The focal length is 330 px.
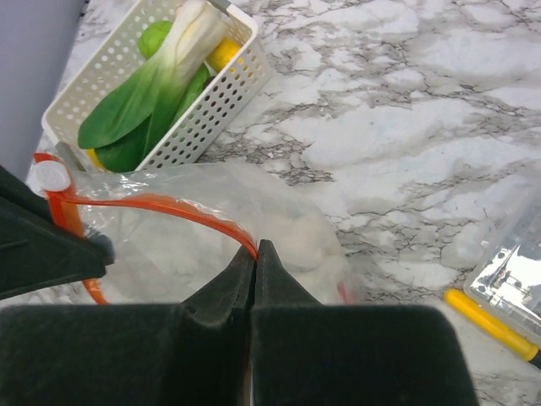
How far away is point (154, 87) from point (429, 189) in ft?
1.103

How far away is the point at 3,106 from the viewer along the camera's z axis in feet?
1.936

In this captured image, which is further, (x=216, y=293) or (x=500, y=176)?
(x=500, y=176)

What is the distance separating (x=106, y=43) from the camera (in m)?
0.470

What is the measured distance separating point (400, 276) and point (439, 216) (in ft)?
0.246

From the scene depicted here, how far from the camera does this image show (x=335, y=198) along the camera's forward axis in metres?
0.393

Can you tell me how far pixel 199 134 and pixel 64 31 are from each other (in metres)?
0.477

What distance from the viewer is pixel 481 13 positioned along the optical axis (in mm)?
380

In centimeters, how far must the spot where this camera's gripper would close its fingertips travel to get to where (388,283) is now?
25.0

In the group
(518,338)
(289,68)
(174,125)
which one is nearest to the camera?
(518,338)

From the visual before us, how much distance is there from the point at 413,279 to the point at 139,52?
50.0cm

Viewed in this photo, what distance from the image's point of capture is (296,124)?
43.2 cm

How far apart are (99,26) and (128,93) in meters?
0.341

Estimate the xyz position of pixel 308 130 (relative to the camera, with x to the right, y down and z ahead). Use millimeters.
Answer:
(46, -94, 424)

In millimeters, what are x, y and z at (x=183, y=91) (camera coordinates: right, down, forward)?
(-115, -146, 429)

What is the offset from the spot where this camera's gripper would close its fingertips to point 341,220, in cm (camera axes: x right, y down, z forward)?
(8.5, -0.2, 23.6)

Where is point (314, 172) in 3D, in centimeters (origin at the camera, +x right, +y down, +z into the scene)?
(5.1, -3.9, 40.9)

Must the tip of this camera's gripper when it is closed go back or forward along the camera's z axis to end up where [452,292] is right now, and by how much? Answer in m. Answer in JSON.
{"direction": "forward", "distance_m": 0.172}

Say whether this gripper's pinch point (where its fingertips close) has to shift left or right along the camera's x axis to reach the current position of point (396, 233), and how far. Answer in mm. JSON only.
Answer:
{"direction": "right", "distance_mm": 141}

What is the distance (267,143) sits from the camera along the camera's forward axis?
440 millimetres

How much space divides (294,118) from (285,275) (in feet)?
1.179

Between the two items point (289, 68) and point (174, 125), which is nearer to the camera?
point (174, 125)

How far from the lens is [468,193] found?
0.345m

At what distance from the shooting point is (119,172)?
0.418 meters

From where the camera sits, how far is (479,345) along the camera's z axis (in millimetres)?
314

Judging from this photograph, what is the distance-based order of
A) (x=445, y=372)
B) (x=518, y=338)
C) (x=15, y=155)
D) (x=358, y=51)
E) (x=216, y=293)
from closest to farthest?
1. (x=445, y=372)
2. (x=216, y=293)
3. (x=518, y=338)
4. (x=358, y=51)
5. (x=15, y=155)
